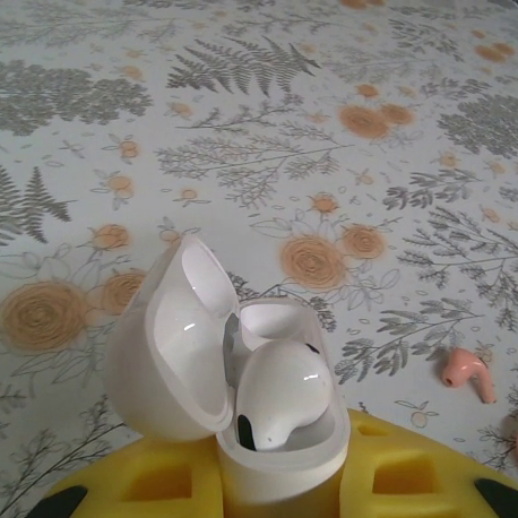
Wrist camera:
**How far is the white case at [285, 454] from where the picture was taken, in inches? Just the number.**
2.5

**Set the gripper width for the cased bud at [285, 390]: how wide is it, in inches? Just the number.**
0.6

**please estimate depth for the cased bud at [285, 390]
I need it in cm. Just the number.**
6.5

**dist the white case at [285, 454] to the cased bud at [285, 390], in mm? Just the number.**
9

